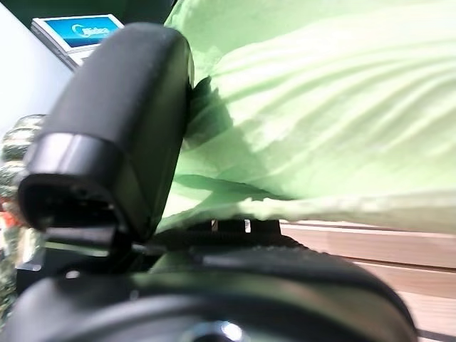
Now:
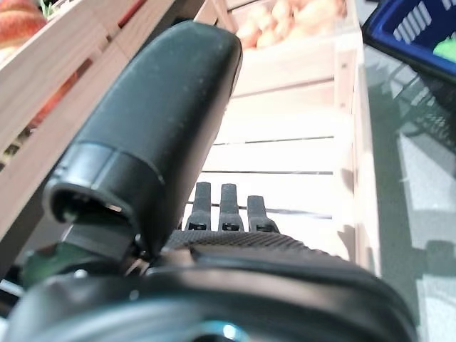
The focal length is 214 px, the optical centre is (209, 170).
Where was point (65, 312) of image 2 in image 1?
on the gripper
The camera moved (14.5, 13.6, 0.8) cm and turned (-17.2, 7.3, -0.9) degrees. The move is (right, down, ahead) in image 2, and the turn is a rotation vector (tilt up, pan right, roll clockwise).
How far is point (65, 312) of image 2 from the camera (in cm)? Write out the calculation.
Match in image 1: it moves with the camera, so can't triangulate
Estimated depth: about 4.4 cm
